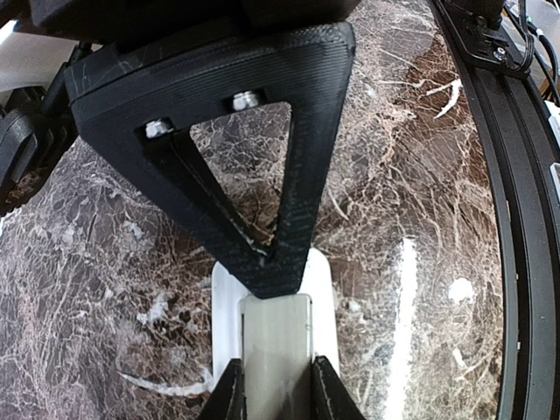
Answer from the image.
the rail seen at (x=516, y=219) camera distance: 13.1 centimetres
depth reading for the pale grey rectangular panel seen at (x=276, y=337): 9.2 centimetres
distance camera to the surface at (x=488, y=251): 12.6 centimetres
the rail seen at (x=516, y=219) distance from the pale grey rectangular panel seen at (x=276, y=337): 14.7 centimetres
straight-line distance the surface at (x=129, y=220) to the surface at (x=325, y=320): 11.5 centimetres
